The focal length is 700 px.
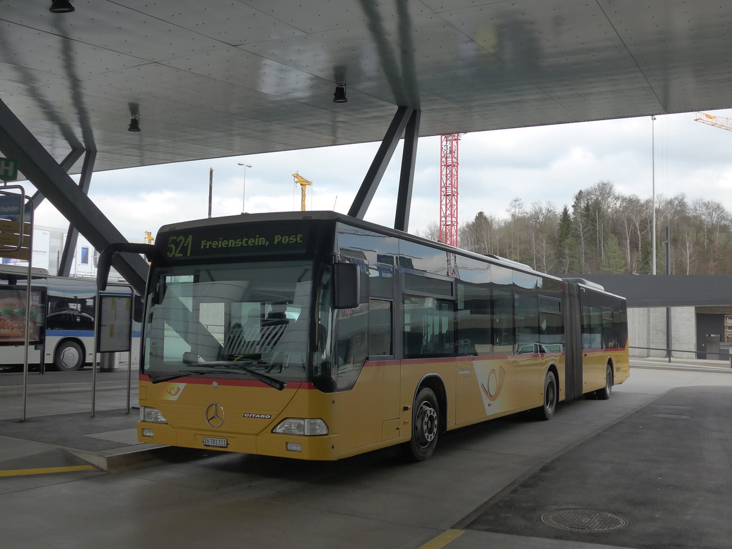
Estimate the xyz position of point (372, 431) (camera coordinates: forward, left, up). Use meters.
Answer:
(7.91, -0.07, -1.77)

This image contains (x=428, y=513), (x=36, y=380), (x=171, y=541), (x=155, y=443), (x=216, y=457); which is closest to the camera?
(x=171, y=541)

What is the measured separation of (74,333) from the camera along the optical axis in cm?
2253

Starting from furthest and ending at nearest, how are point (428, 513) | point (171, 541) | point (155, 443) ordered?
point (155, 443) → point (428, 513) → point (171, 541)

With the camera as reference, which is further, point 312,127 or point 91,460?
point 312,127

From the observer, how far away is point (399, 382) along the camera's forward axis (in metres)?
8.54

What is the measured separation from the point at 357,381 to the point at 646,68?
766 centimetres

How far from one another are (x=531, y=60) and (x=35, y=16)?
7.44 m

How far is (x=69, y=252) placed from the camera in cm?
2142

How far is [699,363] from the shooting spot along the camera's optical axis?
43344 millimetres

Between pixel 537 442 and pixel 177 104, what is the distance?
942 centimetres

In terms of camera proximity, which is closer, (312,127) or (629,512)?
(629,512)

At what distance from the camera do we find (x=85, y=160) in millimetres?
18469

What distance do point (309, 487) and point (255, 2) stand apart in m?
6.17

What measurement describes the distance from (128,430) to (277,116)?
24.7 ft

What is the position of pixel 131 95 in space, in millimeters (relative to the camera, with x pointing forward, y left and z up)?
(13531, 4523, 3452)

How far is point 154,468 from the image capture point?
28.5 feet

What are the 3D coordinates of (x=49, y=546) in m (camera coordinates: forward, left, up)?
(5.50, 2.48, -2.14)

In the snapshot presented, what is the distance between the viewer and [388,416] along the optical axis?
8273mm

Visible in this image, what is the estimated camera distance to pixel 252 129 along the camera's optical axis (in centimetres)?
1600

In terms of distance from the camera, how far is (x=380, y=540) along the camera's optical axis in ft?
19.1

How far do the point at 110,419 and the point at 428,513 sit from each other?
6742 mm

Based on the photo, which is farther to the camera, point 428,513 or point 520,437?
point 520,437
